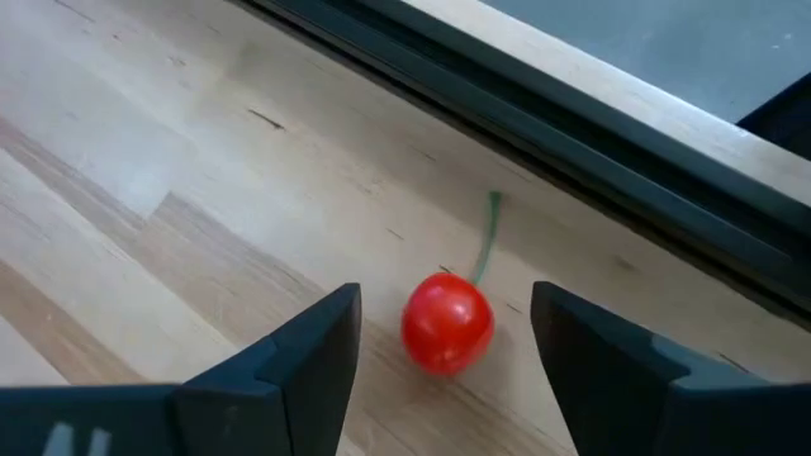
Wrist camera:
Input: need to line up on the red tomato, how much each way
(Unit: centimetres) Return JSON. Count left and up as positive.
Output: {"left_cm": 0.2, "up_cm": -0.5}
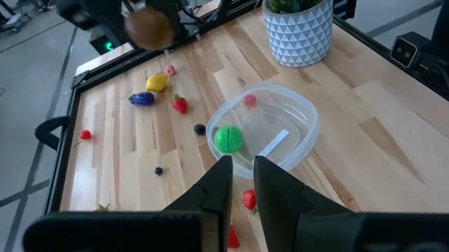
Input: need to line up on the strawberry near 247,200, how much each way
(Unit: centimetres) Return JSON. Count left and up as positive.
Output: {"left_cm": -2.0, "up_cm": -15.7}
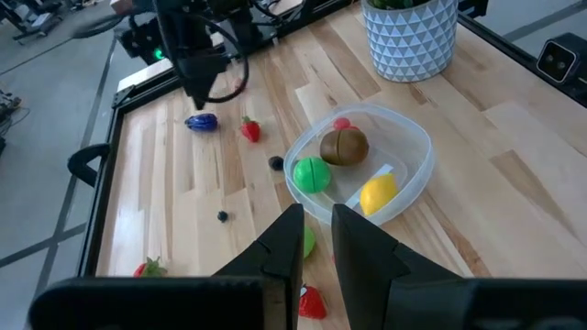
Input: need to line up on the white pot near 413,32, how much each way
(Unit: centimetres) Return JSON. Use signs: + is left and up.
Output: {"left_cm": -15.0, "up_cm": 9.2}
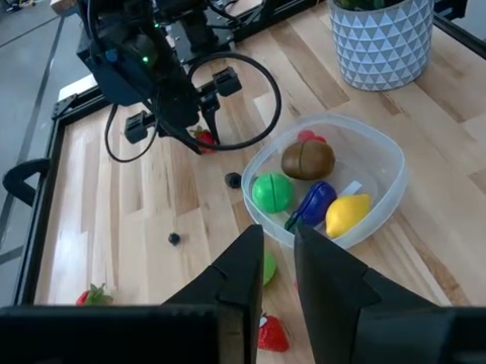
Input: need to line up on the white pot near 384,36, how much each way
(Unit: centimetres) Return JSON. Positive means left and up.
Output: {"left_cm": -15.0, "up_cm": 9.1}
